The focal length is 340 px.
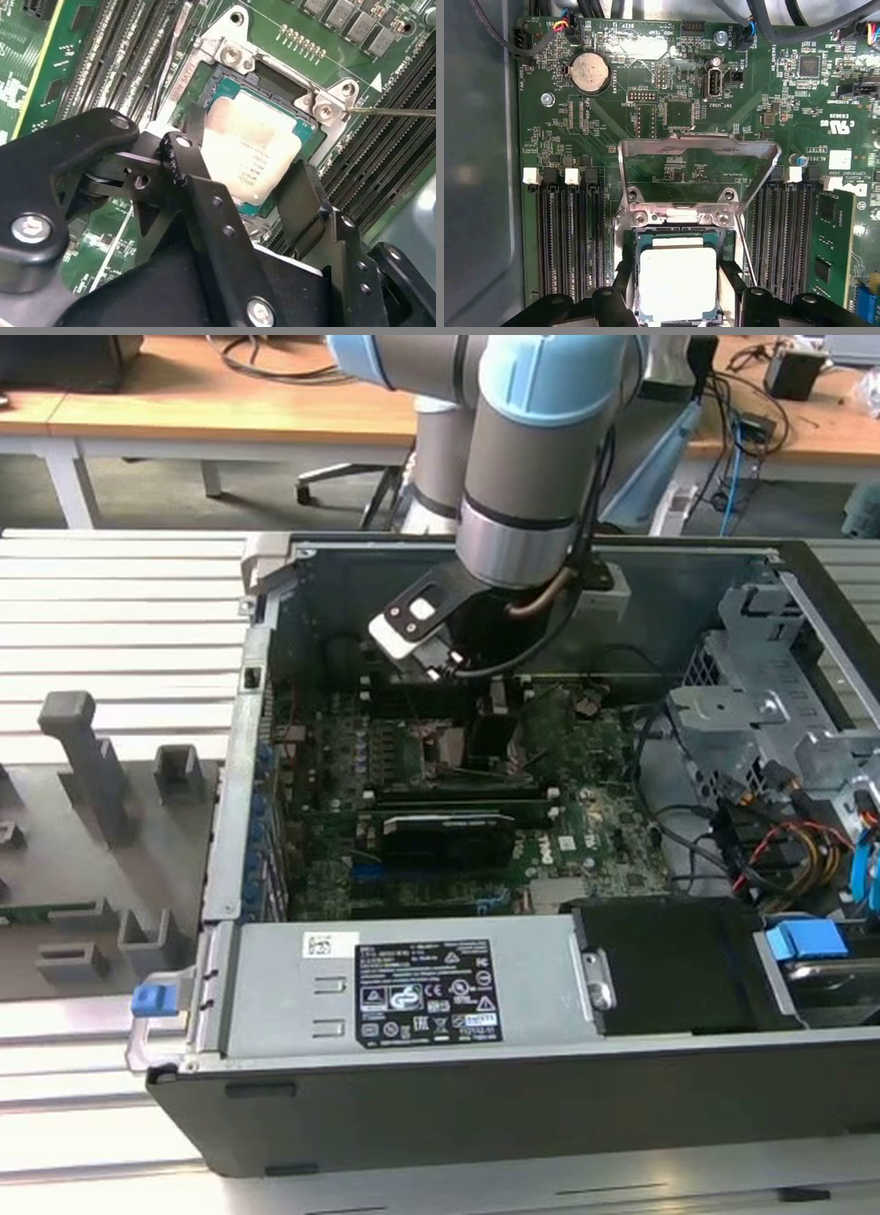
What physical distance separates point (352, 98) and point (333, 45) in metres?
0.025

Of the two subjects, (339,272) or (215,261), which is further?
(339,272)

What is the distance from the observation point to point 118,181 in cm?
10.7

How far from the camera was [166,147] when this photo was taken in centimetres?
10.8

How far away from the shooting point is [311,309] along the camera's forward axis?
7.6 cm

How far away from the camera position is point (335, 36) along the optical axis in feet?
0.455

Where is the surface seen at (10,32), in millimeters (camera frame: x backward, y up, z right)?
(-140, 53, -85)

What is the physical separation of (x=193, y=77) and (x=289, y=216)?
0.071 metres

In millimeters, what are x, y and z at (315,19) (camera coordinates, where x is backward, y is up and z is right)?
(-136, 58, 39)

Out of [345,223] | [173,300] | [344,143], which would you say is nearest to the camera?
[173,300]

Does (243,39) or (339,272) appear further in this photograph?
(243,39)

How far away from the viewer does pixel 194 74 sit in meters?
0.145

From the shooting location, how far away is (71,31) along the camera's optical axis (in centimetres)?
12.1

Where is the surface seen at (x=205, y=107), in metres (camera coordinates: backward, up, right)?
(-0.148, 0.025, -0.005)

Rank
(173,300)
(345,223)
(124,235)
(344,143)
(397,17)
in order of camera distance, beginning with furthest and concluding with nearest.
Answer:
(124,235) → (344,143) → (397,17) → (345,223) → (173,300)

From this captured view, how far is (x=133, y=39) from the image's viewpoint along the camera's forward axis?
0.455ft

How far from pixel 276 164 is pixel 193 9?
7.3 cm

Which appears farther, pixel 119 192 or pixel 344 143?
pixel 344 143

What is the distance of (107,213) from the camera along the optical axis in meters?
0.176

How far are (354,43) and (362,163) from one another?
0.056 metres

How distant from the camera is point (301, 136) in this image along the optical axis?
0.152 meters

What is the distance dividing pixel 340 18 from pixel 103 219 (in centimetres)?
14.5

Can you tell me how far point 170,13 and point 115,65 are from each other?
0.102 ft
